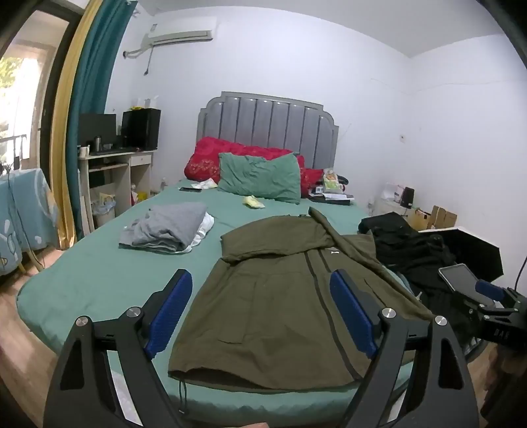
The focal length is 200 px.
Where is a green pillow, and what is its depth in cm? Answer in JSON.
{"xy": [246, 175], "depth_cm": 144.2}
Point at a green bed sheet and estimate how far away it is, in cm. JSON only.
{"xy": [97, 278], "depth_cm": 40.1}
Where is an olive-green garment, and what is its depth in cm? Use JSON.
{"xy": [264, 326], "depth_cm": 37.4}
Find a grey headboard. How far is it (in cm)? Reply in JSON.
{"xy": [251, 119], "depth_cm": 187.5}
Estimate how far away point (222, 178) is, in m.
1.53
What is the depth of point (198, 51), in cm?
158.9
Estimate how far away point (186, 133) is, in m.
1.89
